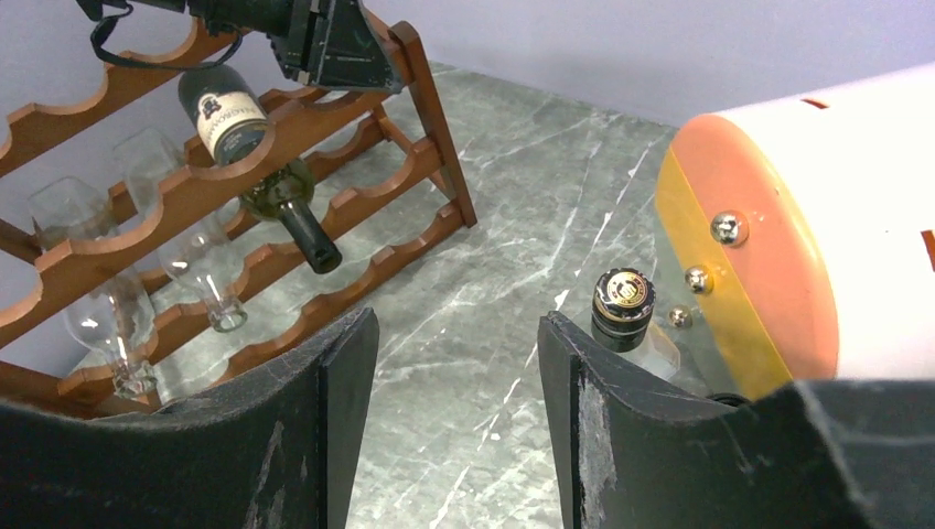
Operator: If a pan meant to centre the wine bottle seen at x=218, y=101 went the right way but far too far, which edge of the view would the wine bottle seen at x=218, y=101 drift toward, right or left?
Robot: right
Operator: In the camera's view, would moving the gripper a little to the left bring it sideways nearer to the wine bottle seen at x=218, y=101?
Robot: yes
